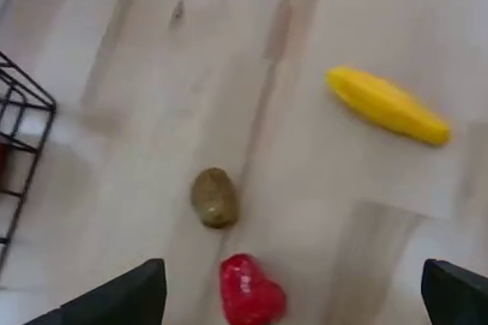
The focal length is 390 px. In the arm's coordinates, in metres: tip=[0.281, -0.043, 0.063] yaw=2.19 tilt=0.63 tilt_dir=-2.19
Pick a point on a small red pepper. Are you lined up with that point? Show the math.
Small red pepper: pixel (252, 293)
Spot straight below the gripper: (321, 285)
Gap right in the image ≈ -0.027 m
Gap up in the image ≈ -0.003 m
Image right, in the arm's axes = (cos(yaw), sin(yaw)) = (cos(2.19), sin(2.19)) = (-0.580, 0.814)
Image up, in the arm's axes = (-sin(yaw), cos(yaw)) = (-0.814, -0.580)
Move = gap right × image right + gap up × image up = -0.027 × (-0.580, 0.814) + (-0.003) × (-0.814, -0.580) = (0.018, -0.020) m
New position = tip + move = (0.281, -0.043) + (0.018, -0.020) = (0.299, -0.063) m
Distance to move = √(0.018² + (-0.020)²) = 0.027 m
Lined up (within 0.02 m)? 0.027 ≥ 0.02, so no
